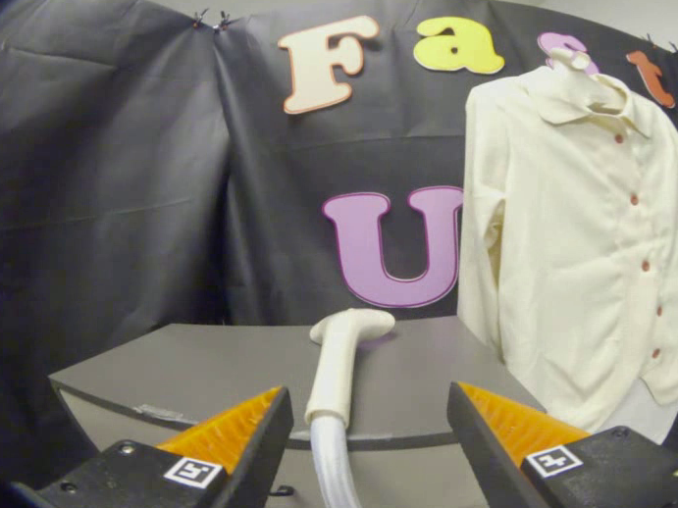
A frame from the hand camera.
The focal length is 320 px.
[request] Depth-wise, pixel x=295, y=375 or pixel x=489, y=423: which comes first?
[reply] pixel x=489, y=423
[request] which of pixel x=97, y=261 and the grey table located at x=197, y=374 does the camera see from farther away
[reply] pixel x=97, y=261
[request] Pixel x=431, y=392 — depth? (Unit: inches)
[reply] 9.9
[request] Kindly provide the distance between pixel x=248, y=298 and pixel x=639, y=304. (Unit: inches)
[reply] 28.1
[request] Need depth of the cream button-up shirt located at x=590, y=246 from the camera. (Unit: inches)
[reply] 11.1
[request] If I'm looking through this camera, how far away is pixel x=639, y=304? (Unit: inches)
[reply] 10.3
